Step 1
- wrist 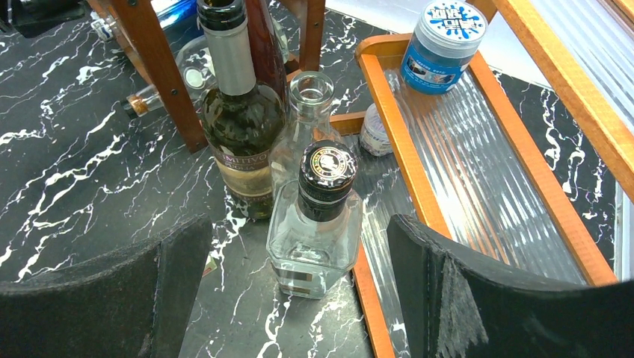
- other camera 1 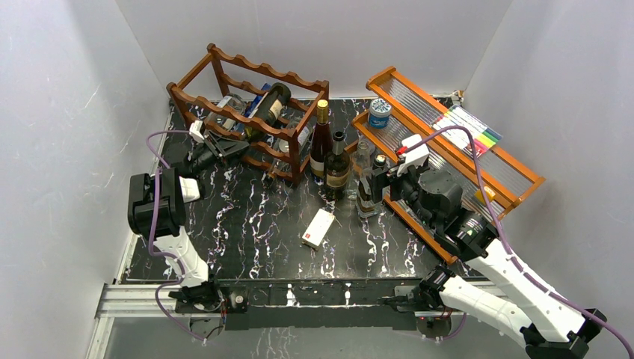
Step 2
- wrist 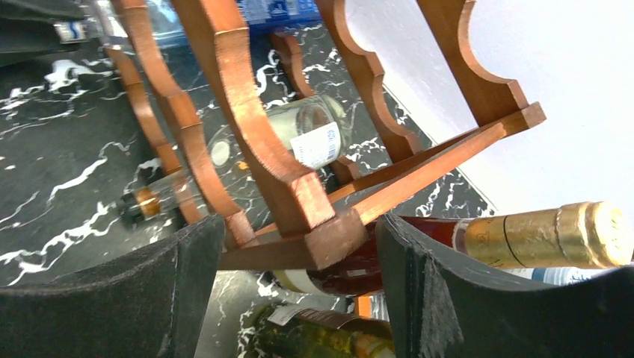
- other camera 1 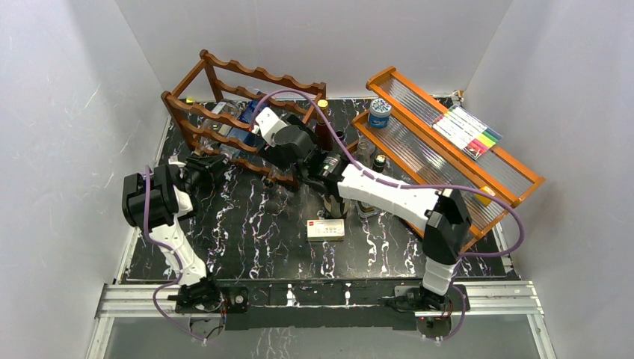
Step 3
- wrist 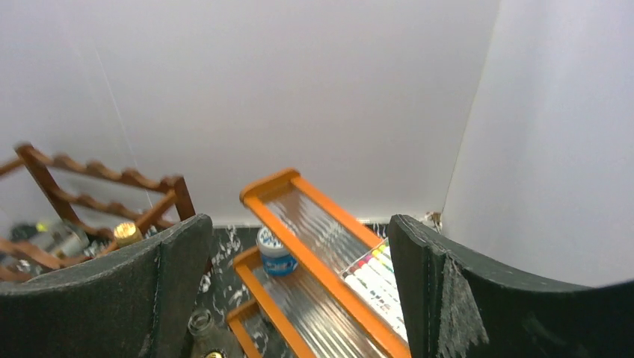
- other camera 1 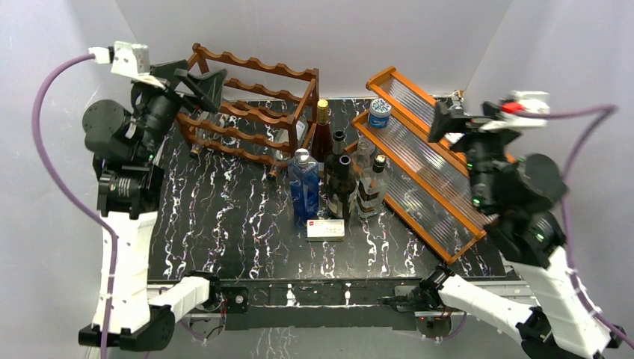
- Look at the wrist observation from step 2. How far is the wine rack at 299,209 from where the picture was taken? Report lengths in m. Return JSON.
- {"value_m": 0.131}
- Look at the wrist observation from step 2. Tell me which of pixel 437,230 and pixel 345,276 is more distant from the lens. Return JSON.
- {"value": "pixel 345,276"}
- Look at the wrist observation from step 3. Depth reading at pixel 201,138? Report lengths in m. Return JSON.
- {"value_m": 0.758}
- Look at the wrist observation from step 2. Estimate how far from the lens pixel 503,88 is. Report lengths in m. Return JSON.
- {"value_m": 0.248}
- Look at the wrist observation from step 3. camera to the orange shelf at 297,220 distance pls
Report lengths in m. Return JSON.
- {"value_m": 0.471}
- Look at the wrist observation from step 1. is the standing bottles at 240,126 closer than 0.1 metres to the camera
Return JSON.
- {"value": false}
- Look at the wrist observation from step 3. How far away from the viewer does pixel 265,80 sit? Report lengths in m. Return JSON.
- {"value_m": 0.676}
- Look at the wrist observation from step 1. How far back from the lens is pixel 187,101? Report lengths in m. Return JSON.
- {"value_m": 0.392}
